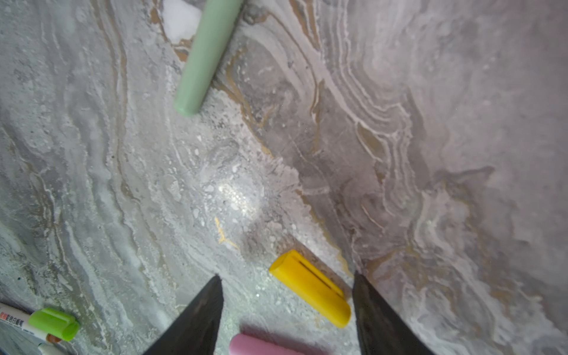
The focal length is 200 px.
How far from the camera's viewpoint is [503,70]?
0.210ft

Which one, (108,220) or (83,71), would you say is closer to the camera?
(83,71)

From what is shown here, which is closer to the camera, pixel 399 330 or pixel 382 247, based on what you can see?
pixel 399 330

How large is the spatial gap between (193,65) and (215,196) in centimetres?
5.6

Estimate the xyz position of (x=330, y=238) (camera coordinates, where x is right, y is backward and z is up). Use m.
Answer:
(0.021, -0.093, -0.029)

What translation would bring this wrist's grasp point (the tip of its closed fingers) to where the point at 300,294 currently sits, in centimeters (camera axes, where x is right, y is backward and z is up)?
(0.8, 0.1, -0.3)

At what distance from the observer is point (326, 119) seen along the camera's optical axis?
80 mm

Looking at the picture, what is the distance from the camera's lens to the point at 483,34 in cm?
6.3

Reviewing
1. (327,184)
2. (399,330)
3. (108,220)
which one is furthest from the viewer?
(108,220)

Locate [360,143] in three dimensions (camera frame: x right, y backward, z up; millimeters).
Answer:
(30, -79, 11)

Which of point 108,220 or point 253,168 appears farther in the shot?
point 108,220

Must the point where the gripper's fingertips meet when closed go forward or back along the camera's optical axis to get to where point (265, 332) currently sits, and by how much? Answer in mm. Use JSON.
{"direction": "forward", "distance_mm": 25}

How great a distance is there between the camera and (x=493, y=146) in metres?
0.070

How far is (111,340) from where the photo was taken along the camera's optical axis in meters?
0.163

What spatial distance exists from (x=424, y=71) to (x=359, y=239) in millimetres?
66

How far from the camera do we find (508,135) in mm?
68

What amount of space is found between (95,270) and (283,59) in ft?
0.609

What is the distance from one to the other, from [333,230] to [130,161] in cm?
11.3

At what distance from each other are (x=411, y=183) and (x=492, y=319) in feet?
0.222

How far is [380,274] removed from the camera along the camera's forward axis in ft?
0.301

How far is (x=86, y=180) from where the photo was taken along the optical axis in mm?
121

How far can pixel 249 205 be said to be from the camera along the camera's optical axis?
9.9 centimetres

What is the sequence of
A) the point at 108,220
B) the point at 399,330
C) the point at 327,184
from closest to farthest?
the point at 399,330 < the point at 327,184 < the point at 108,220

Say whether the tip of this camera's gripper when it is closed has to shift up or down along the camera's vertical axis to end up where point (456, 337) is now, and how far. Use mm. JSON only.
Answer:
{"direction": "down", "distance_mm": 21}

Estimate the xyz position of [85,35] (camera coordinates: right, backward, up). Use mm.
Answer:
(-96, -95, 62)

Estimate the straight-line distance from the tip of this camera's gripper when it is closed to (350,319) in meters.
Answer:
0.041
